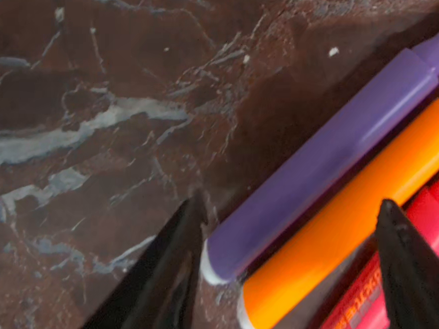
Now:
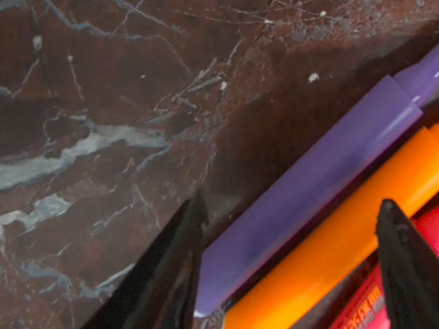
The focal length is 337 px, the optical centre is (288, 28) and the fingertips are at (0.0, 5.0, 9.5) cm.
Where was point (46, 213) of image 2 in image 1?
[61, 188]
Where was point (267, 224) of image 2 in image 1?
[287, 193]
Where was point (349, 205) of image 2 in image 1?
[366, 174]
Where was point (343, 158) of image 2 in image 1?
[362, 127]
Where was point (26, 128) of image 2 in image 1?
[44, 100]
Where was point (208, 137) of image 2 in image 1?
[229, 109]
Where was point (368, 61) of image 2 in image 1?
[386, 36]
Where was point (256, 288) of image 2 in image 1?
[270, 261]
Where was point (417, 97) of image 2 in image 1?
[434, 68]
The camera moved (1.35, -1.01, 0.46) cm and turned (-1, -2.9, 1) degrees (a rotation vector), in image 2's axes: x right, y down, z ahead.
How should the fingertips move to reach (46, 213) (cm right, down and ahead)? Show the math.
In image 1: (61, 188)
Lens distortion: small
Without the rotation = (61, 188) rotated by (1, 2.9, -1) degrees = (89, 180)
Disparity in x = 89 - 46 = 43 px
Pixels from centre = 89 - 288 = -199 px
Depth = (focal length · move right - pixels from centre · move ahead) / disparity = (337 · 1.35 - (-199) · 0.46) / 43 = (454.95 - (-91.54)) / 43 = 546.49 / 43 = 12.7 cm
Right of the camera ≈ -9.2 cm
Down from the camera ≈ 6.6 cm
From the fingertips = (right, down, depth) - fingertips = (-9.2, 6.6, 12.7) - (0.0, 5.0, 9.5) = (-9.2, 1.6, 3.2) cm
Would closing now pinch that exact spot? no
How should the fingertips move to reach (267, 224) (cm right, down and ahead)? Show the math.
In image 1: (287, 193)
Lens distortion: small
Without the rotation = (287, 193) rotated by (1, 2.9, -1) degrees = (307, 186)
Disparity in x = 307 - 267 = 40 px
Pixels from centre = 307 - 288 = 19 px
Depth = (focal length · move right - pixels from centre · move ahead) / disparity = (337 · 1.35 - 19 · 0.46) / 40 = (454.95 - 8.74) / 40 = 446.21 / 40 = 11.2 cm
Right of the camera ≈ -0.7 cm
Down from the camera ≈ 6.1 cm
From the fingertips = (right, down, depth) - fingertips = (-0.7, 6.1, 11.2) - (0.0, 5.0, 9.5) = (-0.7, 1.1, 1.7) cm
Would closing now pinch that exact spot? maybe
